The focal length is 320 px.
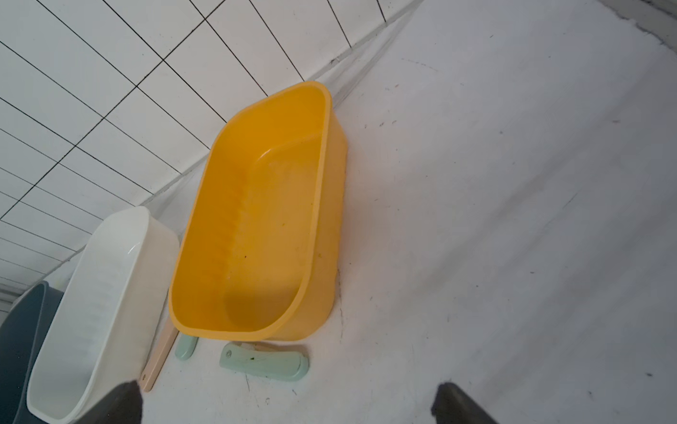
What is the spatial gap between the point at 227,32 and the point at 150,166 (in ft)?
0.840

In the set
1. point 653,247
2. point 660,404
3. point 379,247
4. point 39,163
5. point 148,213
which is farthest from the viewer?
point 39,163

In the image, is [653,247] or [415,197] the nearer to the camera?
[653,247]

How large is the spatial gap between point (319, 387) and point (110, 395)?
19.9 cm

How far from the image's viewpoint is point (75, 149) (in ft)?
1.498

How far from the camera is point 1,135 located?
410 millimetres

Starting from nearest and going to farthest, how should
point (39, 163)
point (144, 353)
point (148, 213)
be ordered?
point (144, 353)
point (148, 213)
point (39, 163)

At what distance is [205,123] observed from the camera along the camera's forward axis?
1.598 ft

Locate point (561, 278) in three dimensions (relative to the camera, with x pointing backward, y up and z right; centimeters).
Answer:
(-21.8, -3.7, 13.2)

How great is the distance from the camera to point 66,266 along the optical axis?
0.586 m

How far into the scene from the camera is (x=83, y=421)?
0.067 m

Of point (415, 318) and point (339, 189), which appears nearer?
point (415, 318)

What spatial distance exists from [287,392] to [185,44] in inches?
15.86

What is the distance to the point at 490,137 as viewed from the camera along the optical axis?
281 mm

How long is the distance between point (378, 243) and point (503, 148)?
117 mm

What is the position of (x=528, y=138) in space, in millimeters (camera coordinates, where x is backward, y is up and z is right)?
(-267, 51, 138)

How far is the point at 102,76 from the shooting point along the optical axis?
39.7 cm

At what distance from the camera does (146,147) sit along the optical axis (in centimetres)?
48.8

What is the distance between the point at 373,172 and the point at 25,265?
31.12 inches

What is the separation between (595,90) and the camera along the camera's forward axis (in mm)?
262

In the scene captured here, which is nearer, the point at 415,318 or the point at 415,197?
the point at 415,318

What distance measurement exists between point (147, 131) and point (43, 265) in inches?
17.65

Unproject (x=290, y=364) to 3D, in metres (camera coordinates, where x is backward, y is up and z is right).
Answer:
(-0.263, -0.118, -0.041)
